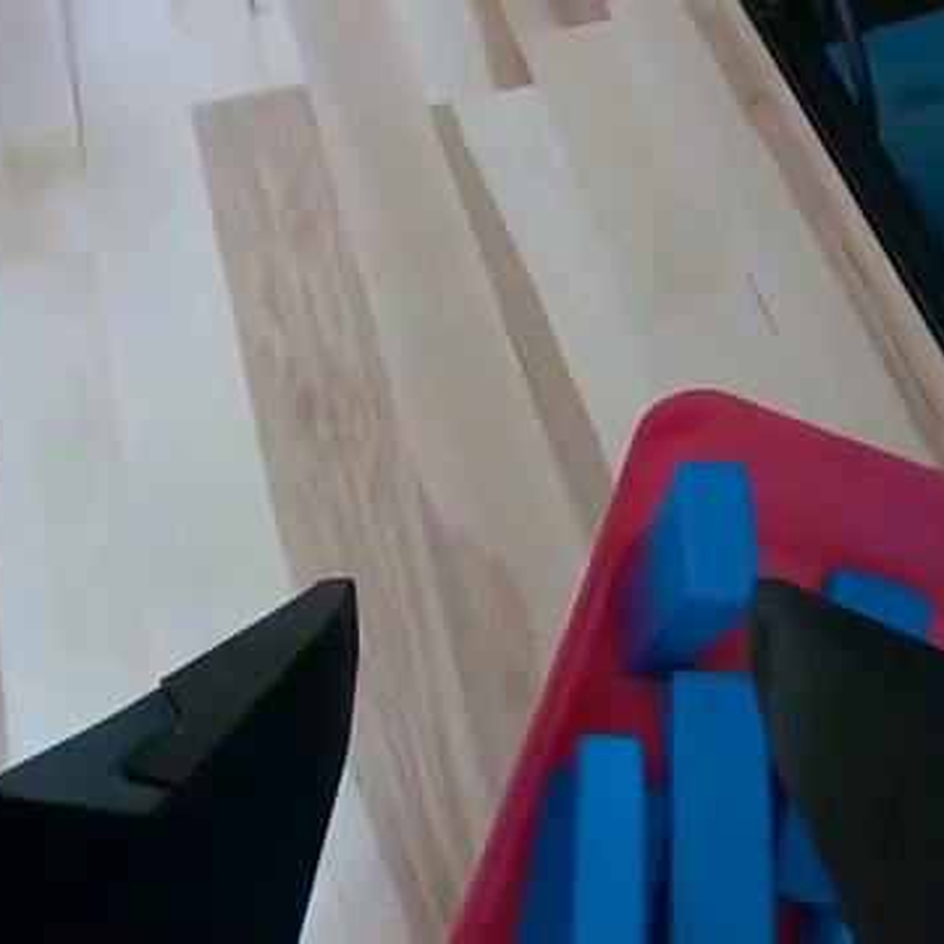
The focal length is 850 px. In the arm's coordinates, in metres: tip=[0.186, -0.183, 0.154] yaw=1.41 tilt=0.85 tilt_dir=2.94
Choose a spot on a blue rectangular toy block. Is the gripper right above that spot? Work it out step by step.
Blue rectangular toy block: pixel (607, 866)
Where the gripper would land: (484, 796)
Gap right in the picture ≈ 0.023 m
Gap up in the picture ≈ -0.023 m
Picture right, in the arm's axes = (cos(yaw), sin(yaw)) = (cos(1.41), sin(1.41)) = (0.160, 0.987)
Picture up, in the arm's axes = (-sin(yaw), cos(yaw)) = (-0.987, 0.160)
Move = gap right × picture right + gap up × picture up = 0.023 × (0.160, 0.987) + (-0.023) × (-0.987, 0.160) = (0.026, 0.019) m
New position = tip + move = (0.186, -0.183) + (0.026, 0.019) = (0.212, -0.164) m
Length of the move = √(0.026² + 0.019²) = 0.032 m
Lined up (within 0.02 m)? 0.032 ≥ 0.02, so no
